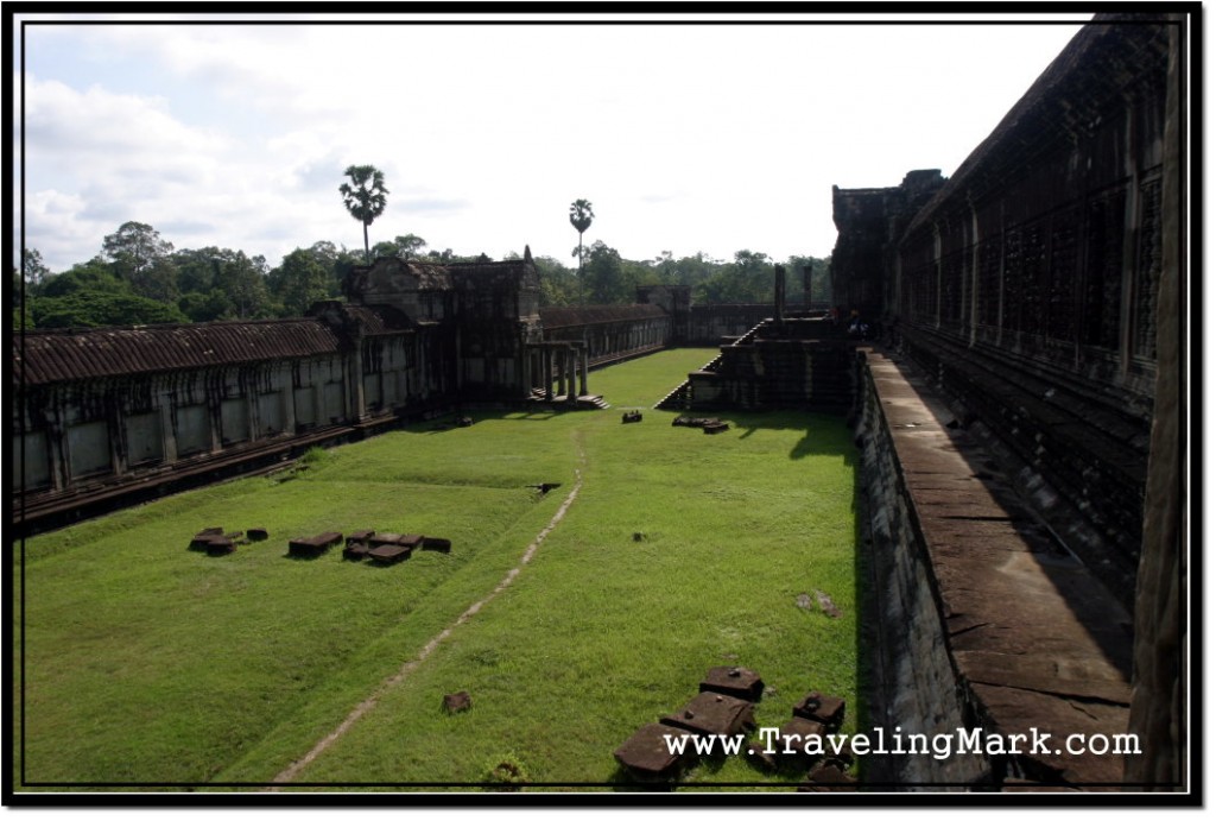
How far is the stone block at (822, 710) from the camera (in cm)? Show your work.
Endpoints: (795, 704), (843, 719)
True size ≈ 34.2 cm
Size in the image = √((843 - 795)² + (719 - 704)²) = 50 px
Focal length ≈ 780 px
Distance = focal length × true size / size in the image = 780 × 34.2 / 50 = 533.5 cm
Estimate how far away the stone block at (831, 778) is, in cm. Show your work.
Endpoints: (797, 787), (856, 787)
True size ≈ 33.5 cm
Size in the image = 856 - 797 = 59 px
Distance = focal length × true size / size in the image = 780 × 33.5 / 59 = 442.9 cm
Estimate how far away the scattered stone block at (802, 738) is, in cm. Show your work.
Endpoints: (778, 732), (827, 732)
True size ≈ 30.2 cm
Size in the image = 827 - 778 = 49 px
Distance = focal length × true size / size in the image = 780 × 30.2 / 49 = 480.7 cm
